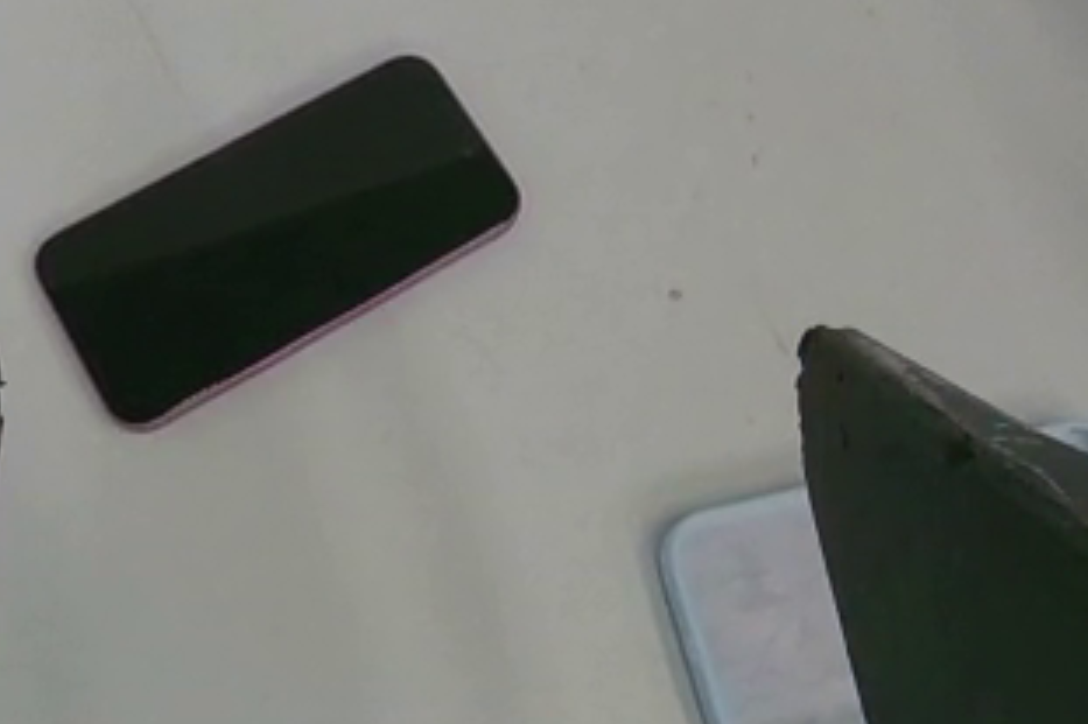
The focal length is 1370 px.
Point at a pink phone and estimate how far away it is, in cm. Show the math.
Location: (274, 239)
Opposite edges: (75, 345), (478, 126)
Size in pixels = √((478 − 75)² + (345 − 126)²) = 459 px
Physical size ≈ 14.7 cm
Depth = focal length × physical size / size in pixels = 1370 × 14.7 / 459 = 43.9 cm
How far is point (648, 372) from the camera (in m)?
0.430
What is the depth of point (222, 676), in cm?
38.8
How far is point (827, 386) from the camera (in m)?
0.139
